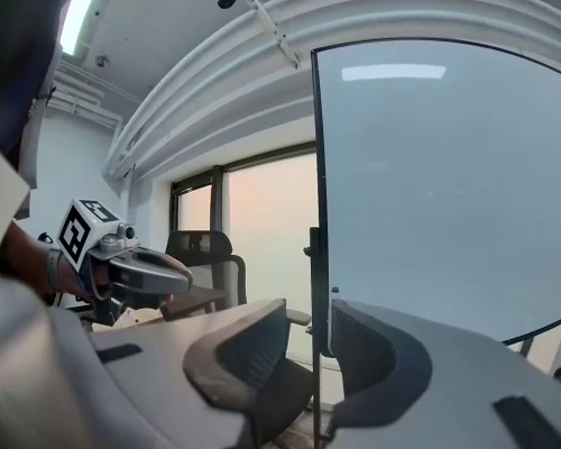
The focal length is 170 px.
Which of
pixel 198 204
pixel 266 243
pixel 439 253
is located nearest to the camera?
pixel 439 253

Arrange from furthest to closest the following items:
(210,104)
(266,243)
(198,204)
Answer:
(198,204) > (266,243) > (210,104)

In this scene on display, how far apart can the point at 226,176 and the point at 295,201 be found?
2.650 feet

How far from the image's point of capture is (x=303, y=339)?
1.194m

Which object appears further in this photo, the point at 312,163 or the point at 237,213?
the point at 237,213

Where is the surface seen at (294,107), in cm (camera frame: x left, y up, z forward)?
(-6.7, 72.7, 92.4)

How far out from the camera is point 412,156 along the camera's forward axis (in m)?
0.282

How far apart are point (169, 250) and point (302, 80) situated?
3.932 ft

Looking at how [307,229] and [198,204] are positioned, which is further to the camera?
[198,204]

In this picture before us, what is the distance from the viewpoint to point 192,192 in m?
1.893

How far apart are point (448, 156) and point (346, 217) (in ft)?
0.895

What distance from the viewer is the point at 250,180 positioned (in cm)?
150.9

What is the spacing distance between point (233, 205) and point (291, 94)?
105.8cm

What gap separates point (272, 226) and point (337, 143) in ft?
3.468

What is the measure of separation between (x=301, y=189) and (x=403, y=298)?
3.507ft

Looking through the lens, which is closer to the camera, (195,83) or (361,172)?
(361,172)

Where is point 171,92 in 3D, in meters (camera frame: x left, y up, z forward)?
(0.753, 0.846, 0.871)

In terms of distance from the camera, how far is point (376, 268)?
1.030 ft

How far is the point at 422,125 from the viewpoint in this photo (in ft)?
0.876

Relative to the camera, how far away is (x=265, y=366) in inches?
3.20

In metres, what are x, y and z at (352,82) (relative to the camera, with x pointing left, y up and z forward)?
(-0.179, 0.381, 0.342)

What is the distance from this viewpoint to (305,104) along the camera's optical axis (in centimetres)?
88.6

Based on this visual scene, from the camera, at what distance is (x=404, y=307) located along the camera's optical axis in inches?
11.04
